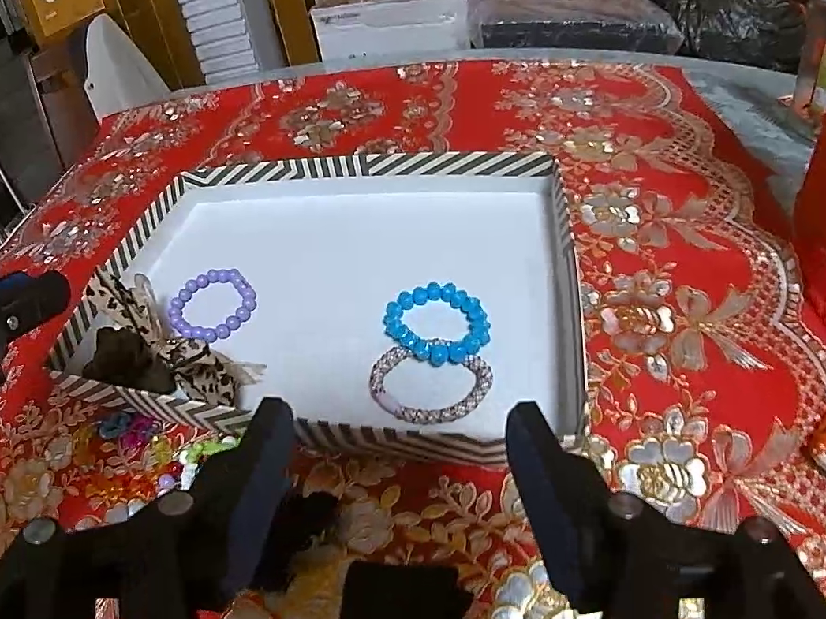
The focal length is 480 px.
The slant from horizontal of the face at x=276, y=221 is 2°.
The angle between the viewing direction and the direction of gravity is 42°.
